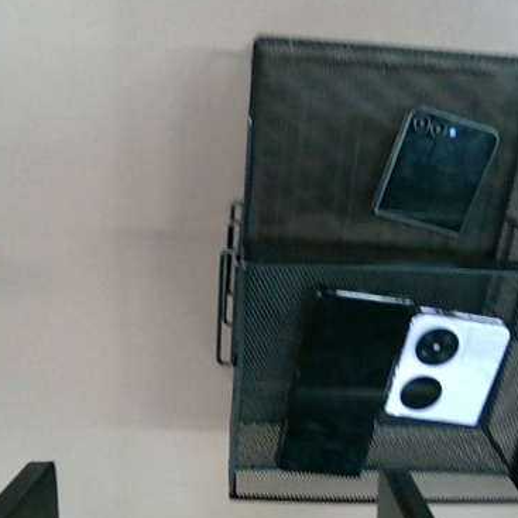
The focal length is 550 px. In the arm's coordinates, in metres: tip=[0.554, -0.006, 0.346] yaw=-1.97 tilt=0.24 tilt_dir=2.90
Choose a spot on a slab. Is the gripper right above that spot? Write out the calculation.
Slab: at (333, 381)
Going straight down, the gripper lands at: (227, 212)
Error right in the picture ≈ 0.076 m
Error up in the picture ≈ -0.096 m
Picture right, in the arm's axes = (cos(yaw), sin(yaw)) = (cos(-1.97), sin(-1.97)) = (-0.389, -0.921)
Picture up, in the arm's axes = (-sin(yaw), cos(yaw)) = (0.921, -0.389)
Move = error right · picture right + error up · picture up = 0.076 · (-0.389, -0.921) + (-0.096) · (0.921, -0.389) = (-0.118, -0.033) m
Goal = tip + move = (0.554, -0.006) + (-0.118, -0.033) = (0.436, -0.039) m
Distance to move = √((-0.118)² + (-0.033)²) = 0.123 m
Lined up (within 0.02 m)? 0.123 ≥ 0.02, so no
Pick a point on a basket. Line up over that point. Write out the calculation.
Basket: at (244, 268)
Going straight down, the gripper lands at: (227, 212)
Error right in the picture ≈ 0.013 m
Error up in the picture ≈ -0.002 m
Picture right, in the arm's axes = (cos(yaw), sin(yaw)) = (cos(-1.97), sin(-1.97)) = (-0.389, -0.921)
Picture up, in the arm's axes = (-sin(yaw), cos(yaw)) = (0.921, -0.389)
Move = error right · picture right + error up · picture up = 0.013 · (-0.389, -0.921) + (-0.002) · (0.921, -0.389) = (-0.007, -0.011) m
Goal = tip + move = (0.554, -0.006) + (-0.007, -0.011) = (0.547, -0.017) m
Distance to move = √((-0.007)² + (-0.011)²) = 0.013 m
Lined up to begin with (within 0.02 m)? 0.013 < 0.02, so yes
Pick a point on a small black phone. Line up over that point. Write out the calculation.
Small black phone: at (438, 170)
Going straight down, the gripper lands at: (227, 212)
Error right in the picture ≈ 0.165 m
Error up in the picture ≈ 0.046 m
Picture right, in the arm's axes = (cos(yaw), sin(yaw)) = (cos(-1.97), sin(-1.97)) = (-0.389, -0.921)
Picture up, in the arm's axes = (-sin(yaw), cos(yaw)) = (0.921, -0.389)
Move = error right · picture right + error up · picture up = 0.165 · (-0.389, -0.921) + 0.046 · (0.921, -0.389) = (-0.022, -0.170) m
Goal = tip + move = (0.554, -0.006) + (-0.022, -0.170) = (0.532, -0.176) m
Distance to move = √((-0.022)² + (-0.170)²) = 0.171 m
Lined up to begin with (within 0.02 m)? 0.171 ≥ 0.02, so no
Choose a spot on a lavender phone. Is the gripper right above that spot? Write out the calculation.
Lavender phone: at (446, 367)
Going straight down, the gripper lands at: (227, 212)
Error right in the picture ≈ 0.159 m
Error up in the picture ≈ -0.087 m
Picture right, in the arm's axes = (cos(yaw), sin(yaw)) = (cos(-1.97), sin(-1.97)) = (-0.389, -0.921)
Picture up, in the arm's axes = (-sin(yaw), cos(yaw)) = (0.921, -0.389)
Move = error right · picture right + error up · picture up = 0.159 · (-0.389, -0.921) + (-0.087) · (0.921, -0.389) = (-0.142, -0.113) m
Goal = tip + move = (0.554, -0.006) + (-0.142, -0.113) = (0.412, -0.119) m
Distance to move = √((-0.142)² + (-0.113)²) = 0.181 m
Lined up (within 0.02 m)? 0.181 ≥ 0.02, so no
